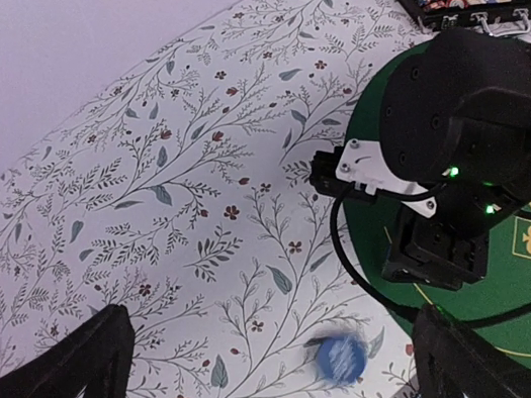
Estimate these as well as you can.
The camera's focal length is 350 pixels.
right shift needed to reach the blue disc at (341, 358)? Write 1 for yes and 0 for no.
1

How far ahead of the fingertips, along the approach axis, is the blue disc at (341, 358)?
Approx. 4.0 in.

